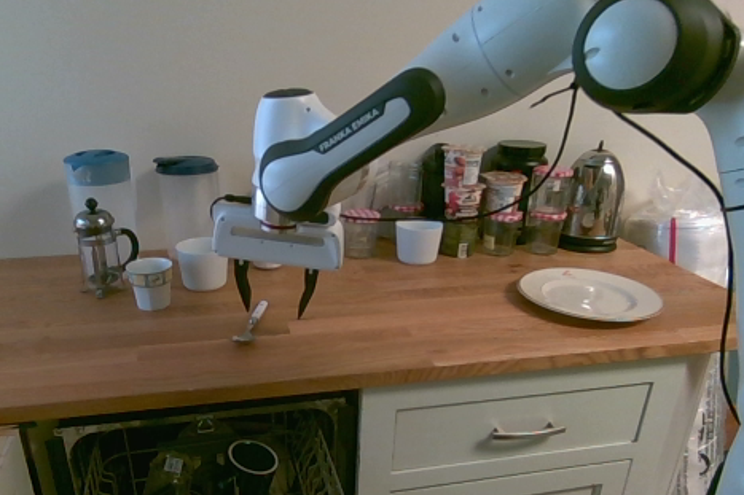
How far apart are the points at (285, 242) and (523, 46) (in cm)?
44.1
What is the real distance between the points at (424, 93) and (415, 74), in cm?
2.3
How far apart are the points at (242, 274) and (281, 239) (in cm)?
9.2
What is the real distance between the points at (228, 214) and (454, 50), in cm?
41.2
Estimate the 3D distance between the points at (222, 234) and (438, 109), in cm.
40.8
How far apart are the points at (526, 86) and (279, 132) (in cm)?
32.4
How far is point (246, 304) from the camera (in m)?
1.029
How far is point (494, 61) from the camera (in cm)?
62.8
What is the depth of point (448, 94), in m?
0.660
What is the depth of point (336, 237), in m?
0.928
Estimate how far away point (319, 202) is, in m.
0.761
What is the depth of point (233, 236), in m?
0.961
